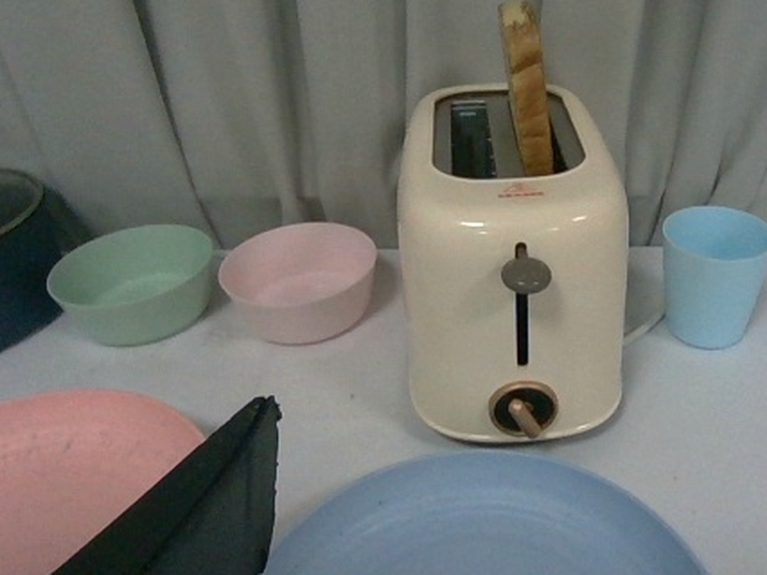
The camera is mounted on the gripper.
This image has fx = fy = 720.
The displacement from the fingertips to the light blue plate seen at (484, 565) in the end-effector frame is 0 inches left, 10 inches down and 6 inches forward.
